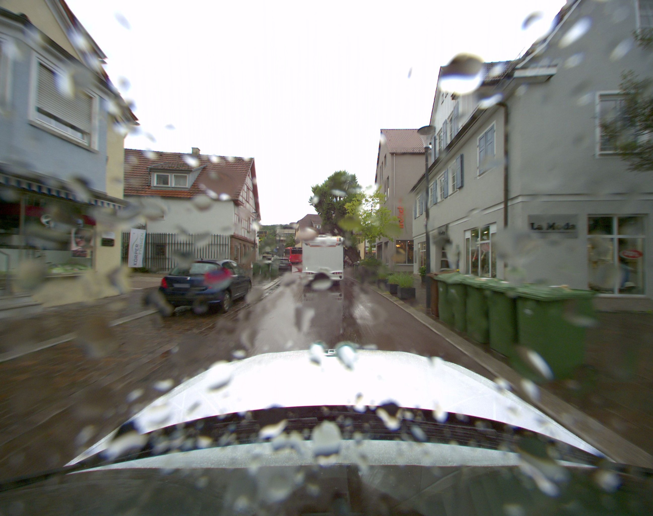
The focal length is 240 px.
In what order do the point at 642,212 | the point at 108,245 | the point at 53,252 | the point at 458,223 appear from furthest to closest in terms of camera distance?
the point at 458,223 > the point at 108,245 > the point at 53,252 > the point at 642,212

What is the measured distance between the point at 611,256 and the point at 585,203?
2264 mm

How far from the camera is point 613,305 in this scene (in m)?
6.47

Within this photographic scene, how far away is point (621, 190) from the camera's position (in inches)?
252

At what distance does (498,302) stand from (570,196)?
214 inches

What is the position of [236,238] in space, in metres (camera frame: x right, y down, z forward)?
(-7.74, -1.47, 20.02)

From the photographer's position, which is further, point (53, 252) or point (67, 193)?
point (53, 252)

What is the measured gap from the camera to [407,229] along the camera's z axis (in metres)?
23.5

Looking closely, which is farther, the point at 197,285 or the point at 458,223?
the point at 458,223

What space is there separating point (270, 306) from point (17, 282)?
6.02m

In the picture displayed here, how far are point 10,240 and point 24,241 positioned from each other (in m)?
0.90

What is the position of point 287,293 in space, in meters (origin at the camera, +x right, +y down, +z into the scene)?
(-1.79, 1.52, 10.06)

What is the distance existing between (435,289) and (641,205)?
607cm

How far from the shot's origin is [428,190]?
23.2 ft

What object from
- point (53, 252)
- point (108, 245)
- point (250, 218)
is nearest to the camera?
point (53, 252)

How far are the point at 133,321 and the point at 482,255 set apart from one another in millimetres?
11196

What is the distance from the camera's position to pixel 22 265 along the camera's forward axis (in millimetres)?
6384

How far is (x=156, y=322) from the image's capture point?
6103 millimetres

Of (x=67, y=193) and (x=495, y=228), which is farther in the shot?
(x=495, y=228)

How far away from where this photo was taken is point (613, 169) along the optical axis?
6.48 m

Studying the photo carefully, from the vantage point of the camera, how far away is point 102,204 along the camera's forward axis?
7569 millimetres

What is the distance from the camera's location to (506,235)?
7.09m

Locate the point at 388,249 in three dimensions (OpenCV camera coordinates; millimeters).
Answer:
(6357, -816, 27222)
